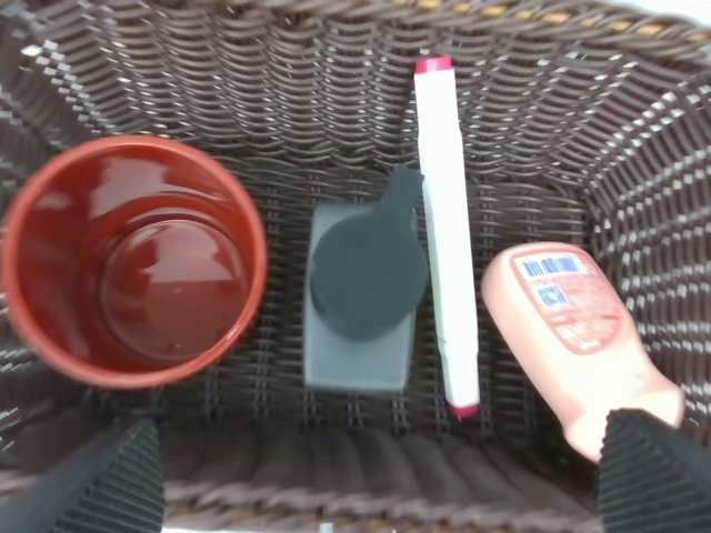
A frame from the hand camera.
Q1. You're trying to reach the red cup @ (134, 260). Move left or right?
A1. Left, judging by the image.

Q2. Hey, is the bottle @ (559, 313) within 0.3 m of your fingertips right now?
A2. yes

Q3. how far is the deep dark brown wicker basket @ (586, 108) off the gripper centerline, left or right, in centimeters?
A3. Probably 8.9 cm to the right.

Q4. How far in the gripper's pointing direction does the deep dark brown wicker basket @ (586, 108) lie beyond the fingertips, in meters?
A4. 0.179 m along the approach axis.

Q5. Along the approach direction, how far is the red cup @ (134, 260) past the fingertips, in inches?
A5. Approximately 7.0 in.

